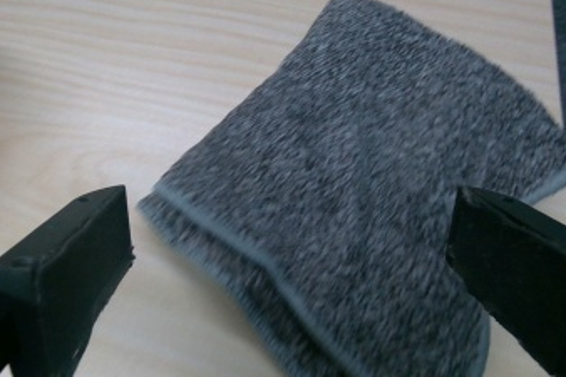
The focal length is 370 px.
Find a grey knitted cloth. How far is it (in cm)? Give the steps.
Position in the image: (372, 168)
Edges: (263, 336), (511, 77)
Span in pixels = √((511 - 263)² + (336 - 77)²) = 359 px
True span ≈ 14.2 cm
Distance from the camera = focal length · true span / span in pixels = 370 · 14.2 / 359 = 14.6 cm
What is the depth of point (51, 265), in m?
0.061
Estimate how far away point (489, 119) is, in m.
0.140
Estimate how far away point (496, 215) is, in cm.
7.4
